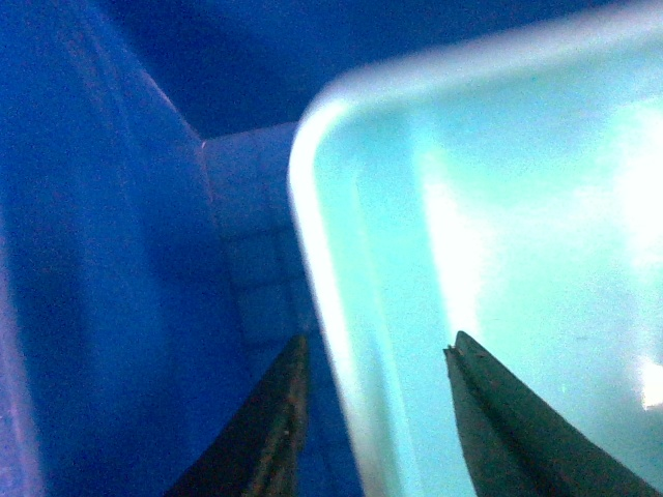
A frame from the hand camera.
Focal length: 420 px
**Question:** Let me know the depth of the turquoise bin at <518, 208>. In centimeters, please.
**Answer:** 18 cm

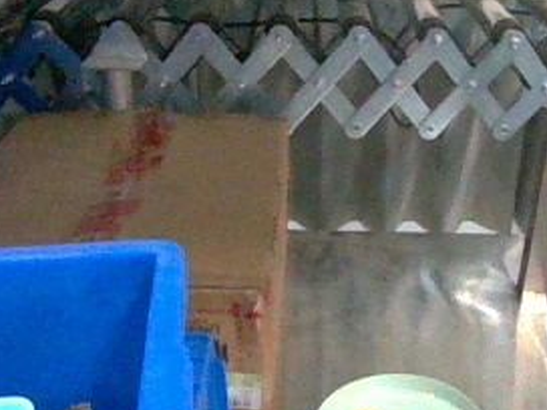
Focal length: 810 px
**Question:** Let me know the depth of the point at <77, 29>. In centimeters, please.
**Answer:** 122 cm

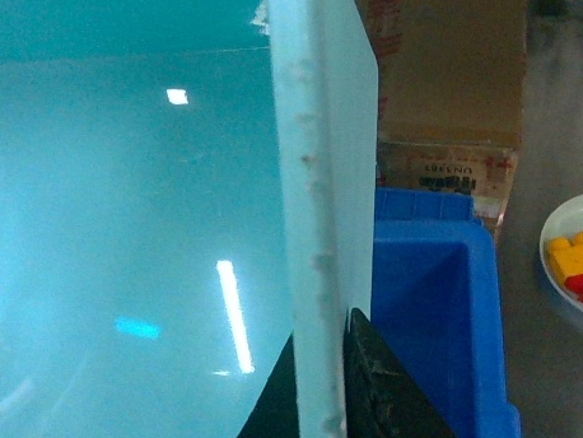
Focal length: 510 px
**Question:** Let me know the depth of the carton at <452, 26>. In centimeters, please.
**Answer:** 68 cm

